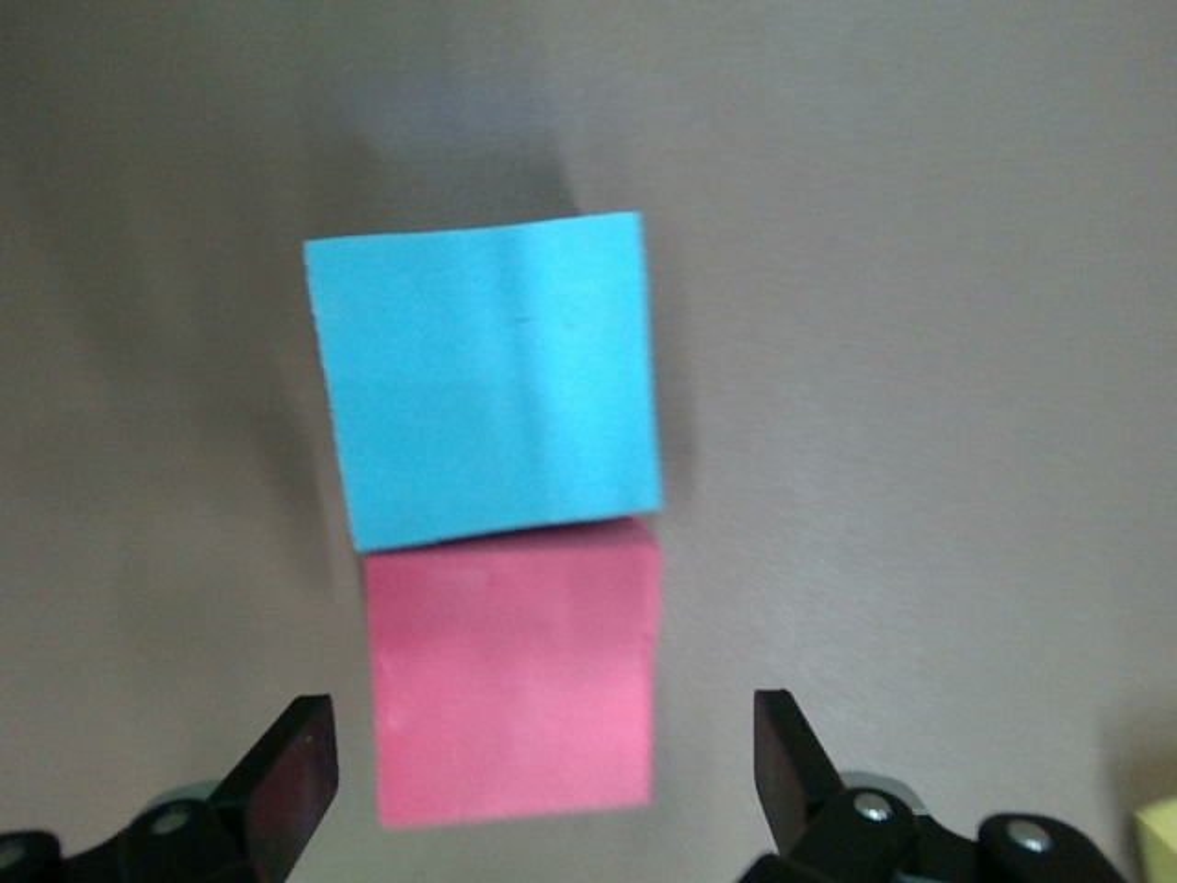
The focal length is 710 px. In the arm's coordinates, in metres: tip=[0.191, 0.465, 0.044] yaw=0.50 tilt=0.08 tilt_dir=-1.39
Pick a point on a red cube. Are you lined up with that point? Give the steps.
Red cube: pixel (512, 683)
Spot straight below the gripper: (545, 703)
Gap right in the picture ≈ -0.005 m
Gap up in the picture ≈ 0.013 m
Picture right, in the arm's axes = (cos(yaw), sin(yaw)) = (cos(0.50), sin(0.50)) = (0.878, 0.479)
Picture up, in the arm's axes = (-sin(yaw), cos(yaw)) = (-0.479, 0.878)
Move = gap right · picture right + gap up · picture up = -0.005 · (0.878, 0.479) + 0.013 · (-0.479, 0.878) = (-0.011, 0.009) m
Goal = tip + move = (0.191, 0.465) + (-0.011, 0.009) = (0.180, 0.474) m
Distance to move = √((-0.011)² + 0.009²) = 0.014 m
Lined up (within 0.02 m)? 0.014 < 0.02, so yes
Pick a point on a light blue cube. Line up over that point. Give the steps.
Light blue cube: pixel (488, 378)
Spot straight below the gripper: (545, 703)
Gap right in the picture ≈ -0.008 m
Gap up in the picture ≈ 0.076 m
Picture right, in the arm's axes = (cos(yaw), sin(yaw)) = (cos(0.50), sin(0.50)) = (0.878, 0.479)
Picture up, in the arm's axes = (-sin(yaw), cos(yaw)) = (-0.479, 0.878)
Move = gap right · picture right + gap up · picture up = -0.008 · (0.878, 0.479) + 0.076 · (-0.479, 0.878) = (-0.043, 0.063) m
Goal = tip + move = (0.191, 0.465) + (-0.043, 0.063) = (0.148, 0.528) m
Distance to move = √((-0.043)² + 0.063²) = 0.076 m
Lined up before the move (within 0.02 m)? 0.076 ≥ 0.02, so no
